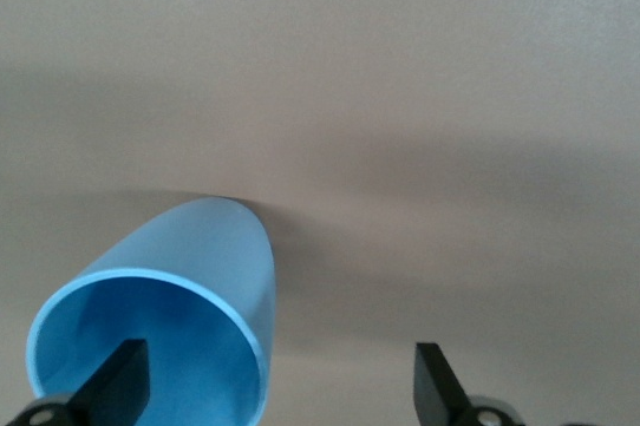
Input: How far are the tips of the gripper jaws from the cup at column 207, row 256? Measure in millimetres.
Output: 45 mm.
